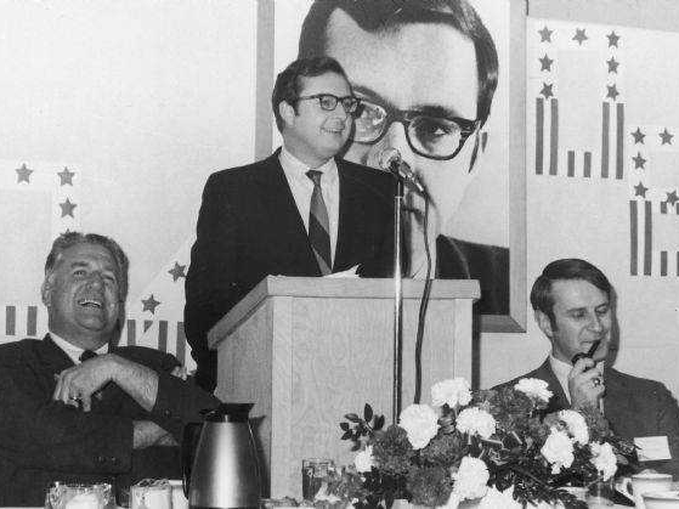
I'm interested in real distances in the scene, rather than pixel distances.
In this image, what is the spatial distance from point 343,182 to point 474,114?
2.20 ft

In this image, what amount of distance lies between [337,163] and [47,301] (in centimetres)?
132

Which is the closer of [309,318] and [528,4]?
[309,318]

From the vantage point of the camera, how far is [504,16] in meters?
5.01

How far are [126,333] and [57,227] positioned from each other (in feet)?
1.59

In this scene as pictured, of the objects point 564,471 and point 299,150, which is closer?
point 564,471

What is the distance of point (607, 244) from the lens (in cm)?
506

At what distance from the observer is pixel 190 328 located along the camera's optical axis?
175 inches

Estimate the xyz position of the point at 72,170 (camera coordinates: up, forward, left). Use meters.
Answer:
(0.33, 4.41, 1.04)

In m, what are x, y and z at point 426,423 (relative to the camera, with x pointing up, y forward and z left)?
(-0.29, 1.95, -0.15)

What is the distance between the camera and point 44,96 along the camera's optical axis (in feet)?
14.6

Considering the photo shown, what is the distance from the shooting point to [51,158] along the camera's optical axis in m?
4.40

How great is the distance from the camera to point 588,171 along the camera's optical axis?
5.08 metres

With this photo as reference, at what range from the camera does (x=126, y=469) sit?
11.9 feet

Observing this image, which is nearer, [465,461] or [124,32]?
[465,461]

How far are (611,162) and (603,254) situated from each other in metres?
0.42

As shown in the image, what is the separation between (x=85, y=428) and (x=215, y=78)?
1.65 meters

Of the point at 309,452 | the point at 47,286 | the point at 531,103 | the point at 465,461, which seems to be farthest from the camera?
the point at 531,103

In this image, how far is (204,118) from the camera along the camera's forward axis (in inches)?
181

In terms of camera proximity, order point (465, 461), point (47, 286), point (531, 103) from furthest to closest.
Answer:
point (531, 103), point (47, 286), point (465, 461)

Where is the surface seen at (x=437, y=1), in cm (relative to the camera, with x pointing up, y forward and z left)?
(110, 494, -43)

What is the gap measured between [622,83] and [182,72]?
199 centimetres

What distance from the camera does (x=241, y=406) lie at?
6.71ft
